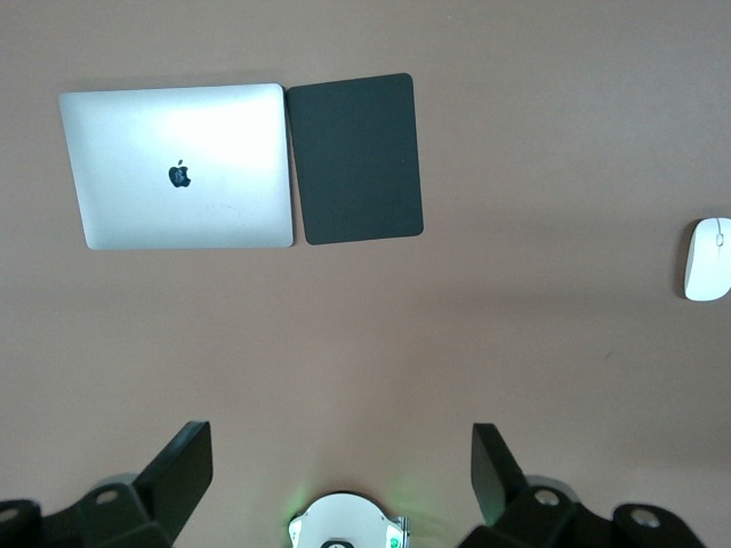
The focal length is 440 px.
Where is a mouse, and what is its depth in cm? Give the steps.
Location: (708, 259)
Endpoints: (707, 218), (707, 300)
Span in the image = 300 − 218 = 82 px
Actual span ≈ 11.2 cm
Distance = focal length × actual span ÷ span in the image = 440 × 11.2 ÷ 82 = 60.1 cm
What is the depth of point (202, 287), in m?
0.646
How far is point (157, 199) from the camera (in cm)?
61.1
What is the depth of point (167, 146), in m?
0.590
